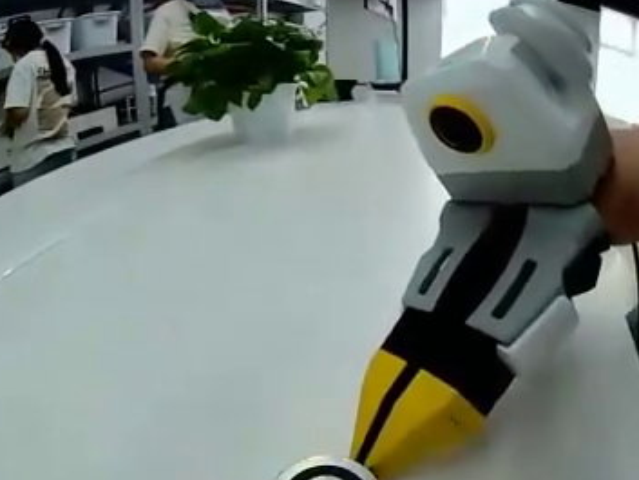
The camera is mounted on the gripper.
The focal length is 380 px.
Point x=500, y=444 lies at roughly 5.7 inches from the camera.
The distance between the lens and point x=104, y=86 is 92.6 inches.
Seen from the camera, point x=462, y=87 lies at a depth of 4.8 inches.
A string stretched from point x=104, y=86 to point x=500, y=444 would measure 120.0 inches.
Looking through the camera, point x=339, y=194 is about 18.1 inches away.
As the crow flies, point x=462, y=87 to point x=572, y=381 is 6.8 inches.
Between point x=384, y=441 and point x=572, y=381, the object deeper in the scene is point x=572, y=381.
